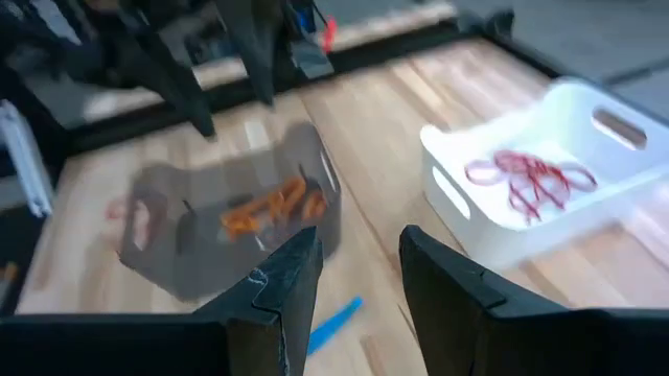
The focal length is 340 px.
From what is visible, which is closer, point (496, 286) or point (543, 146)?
point (496, 286)

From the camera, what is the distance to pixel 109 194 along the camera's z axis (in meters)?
0.456

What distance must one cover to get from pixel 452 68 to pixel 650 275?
389 millimetres

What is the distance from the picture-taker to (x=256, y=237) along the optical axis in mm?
282

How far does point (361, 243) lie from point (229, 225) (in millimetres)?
151

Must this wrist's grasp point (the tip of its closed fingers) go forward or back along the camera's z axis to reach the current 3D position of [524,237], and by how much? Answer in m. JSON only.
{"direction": "forward", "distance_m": 0.153}

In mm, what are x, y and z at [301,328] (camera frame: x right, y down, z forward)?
(-7, 32, 77)

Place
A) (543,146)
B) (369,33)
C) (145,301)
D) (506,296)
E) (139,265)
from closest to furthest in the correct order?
(506,296), (139,265), (145,301), (543,146), (369,33)

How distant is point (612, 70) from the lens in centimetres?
193.2

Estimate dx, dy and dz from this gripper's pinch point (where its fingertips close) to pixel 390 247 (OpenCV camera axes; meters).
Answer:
(0.046, 0.043, 0.235)

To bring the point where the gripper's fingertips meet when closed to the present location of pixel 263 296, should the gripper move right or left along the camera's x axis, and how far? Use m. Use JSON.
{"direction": "left", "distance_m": 0.024}

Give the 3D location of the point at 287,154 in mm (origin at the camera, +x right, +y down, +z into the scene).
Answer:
(-54, -37, 401)

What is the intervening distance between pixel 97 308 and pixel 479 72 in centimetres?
59.4

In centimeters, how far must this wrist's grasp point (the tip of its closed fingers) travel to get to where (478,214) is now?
19.2

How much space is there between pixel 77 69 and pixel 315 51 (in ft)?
1.311

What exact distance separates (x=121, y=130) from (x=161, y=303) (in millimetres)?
331

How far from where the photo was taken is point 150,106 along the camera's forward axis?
1.887 ft

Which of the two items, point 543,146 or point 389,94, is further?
point 389,94

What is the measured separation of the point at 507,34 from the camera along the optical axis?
22.92 inches

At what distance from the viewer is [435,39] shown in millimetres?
603

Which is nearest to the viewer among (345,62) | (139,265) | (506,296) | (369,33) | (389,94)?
(506,296)

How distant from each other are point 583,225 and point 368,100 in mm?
330

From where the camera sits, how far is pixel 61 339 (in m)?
0.034

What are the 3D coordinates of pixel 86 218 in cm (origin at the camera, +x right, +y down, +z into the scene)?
(-31.5, 4.2, 43.0)

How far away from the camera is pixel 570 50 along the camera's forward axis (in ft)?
6.972

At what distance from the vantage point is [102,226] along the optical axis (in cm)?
41.7

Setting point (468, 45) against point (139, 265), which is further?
point (468, 45)
